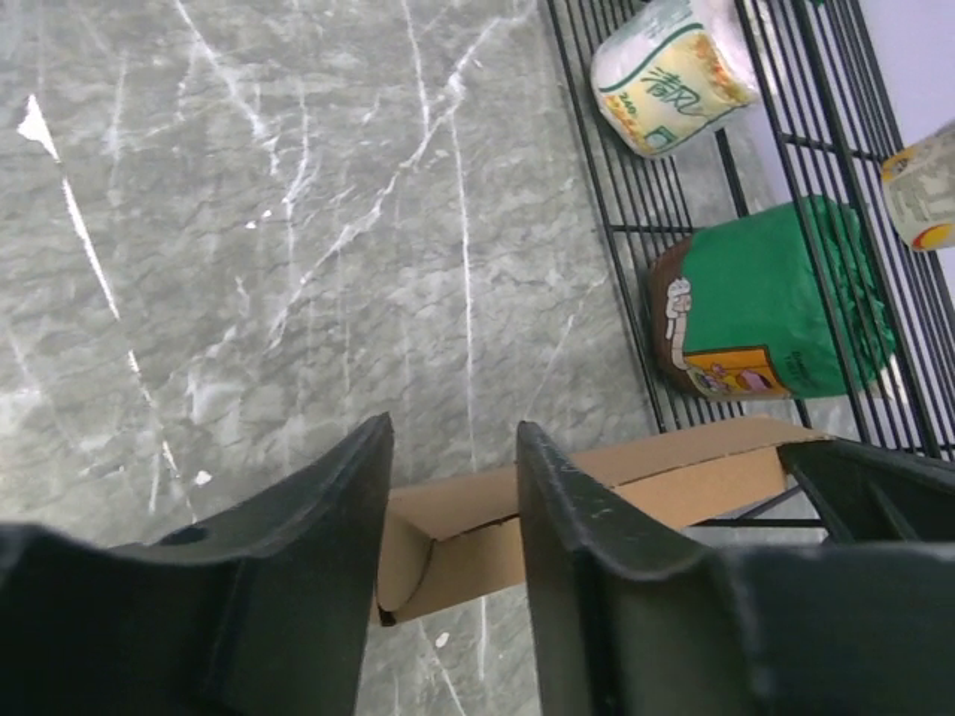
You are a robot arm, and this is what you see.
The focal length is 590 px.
- In the camera view, which way is the box located at (x=452, y=551) from the green packet located at (x=740, y=327): left or right?
= left
- is the green packet located at (x=740, y=327) farther from the camera than the box located at (x=452, y=551) or closer? one word please
= farther
- Relative to the photo, should the green packet located at (x=740, y=327) be pushed down or up so it arrives at the box located at (x=452, y=551)?
= down
